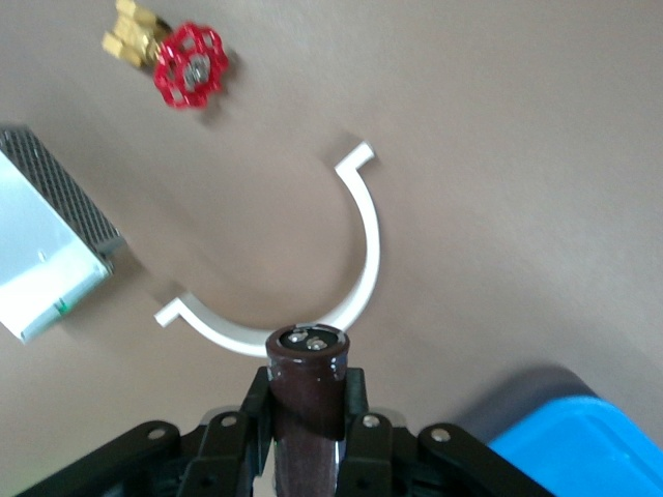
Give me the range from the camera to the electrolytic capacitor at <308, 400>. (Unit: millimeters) 131
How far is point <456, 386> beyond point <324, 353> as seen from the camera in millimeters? 186
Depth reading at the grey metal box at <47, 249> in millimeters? 271
